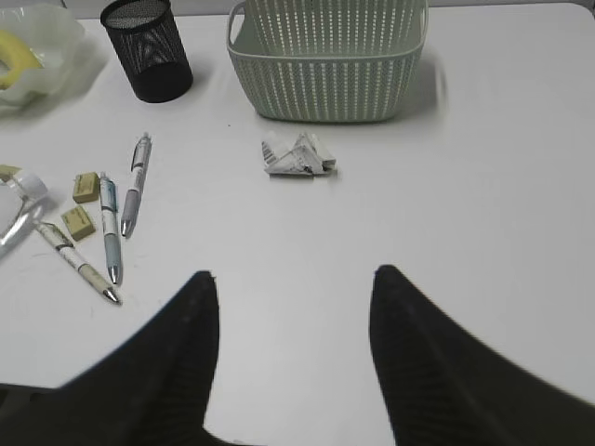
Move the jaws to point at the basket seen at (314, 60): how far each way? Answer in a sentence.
Relative to where the gripper currently aims, the basket lies 2.6 centimetres to the right and 1.8 centimetres up.
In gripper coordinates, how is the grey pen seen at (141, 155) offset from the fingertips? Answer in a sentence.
Move the gripper 16.2 centimetres to the left, 8.6 centimetres down and 38.8 centimetres forward.
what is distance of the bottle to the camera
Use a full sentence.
The camera's distance to the bottle comes out to 46.4 centimetres.
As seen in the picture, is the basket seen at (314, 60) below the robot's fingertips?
No.
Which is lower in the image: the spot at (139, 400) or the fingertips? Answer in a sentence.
The spot at (139, 400) is lower in the image.
